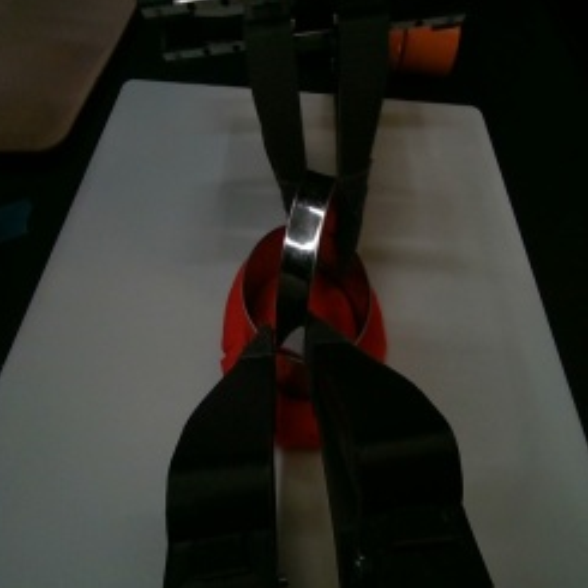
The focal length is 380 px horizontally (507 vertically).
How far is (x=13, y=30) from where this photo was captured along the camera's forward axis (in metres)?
0.268

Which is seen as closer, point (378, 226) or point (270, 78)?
point (270, 78)

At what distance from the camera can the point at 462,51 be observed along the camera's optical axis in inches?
11.68

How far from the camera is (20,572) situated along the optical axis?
0.133 meters

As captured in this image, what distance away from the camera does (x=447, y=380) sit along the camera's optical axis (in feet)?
0.576

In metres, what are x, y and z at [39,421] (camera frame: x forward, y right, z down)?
(0.156, -0.107, 0.040)

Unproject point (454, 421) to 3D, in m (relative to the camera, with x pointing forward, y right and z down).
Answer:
(0.167, 0.072, 0.043)

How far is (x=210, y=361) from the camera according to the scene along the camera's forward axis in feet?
0.565

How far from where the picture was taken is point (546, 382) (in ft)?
0.590

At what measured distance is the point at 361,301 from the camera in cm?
16.8

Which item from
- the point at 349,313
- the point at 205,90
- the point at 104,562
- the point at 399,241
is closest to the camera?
the point at 104,562

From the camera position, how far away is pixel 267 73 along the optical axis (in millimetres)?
147

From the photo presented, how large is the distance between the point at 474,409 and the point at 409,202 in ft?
0.315

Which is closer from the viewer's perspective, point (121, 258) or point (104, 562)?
point (104, 562)

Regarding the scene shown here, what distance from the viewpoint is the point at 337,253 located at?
0.552 ft

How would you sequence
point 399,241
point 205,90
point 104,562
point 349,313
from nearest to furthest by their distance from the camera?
point 104,562, point 349,313, point 399,241, point 205,90

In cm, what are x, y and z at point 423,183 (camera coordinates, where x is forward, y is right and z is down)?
(23.0, 7.9, -5.1)

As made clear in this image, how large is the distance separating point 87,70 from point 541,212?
0.304 m

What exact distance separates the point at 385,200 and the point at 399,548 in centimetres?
17.5

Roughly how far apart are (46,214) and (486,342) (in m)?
0.236

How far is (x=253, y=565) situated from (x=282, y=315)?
0.226 feet

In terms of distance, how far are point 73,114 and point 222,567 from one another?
0.797ft

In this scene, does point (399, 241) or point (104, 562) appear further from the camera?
point (399, 241)
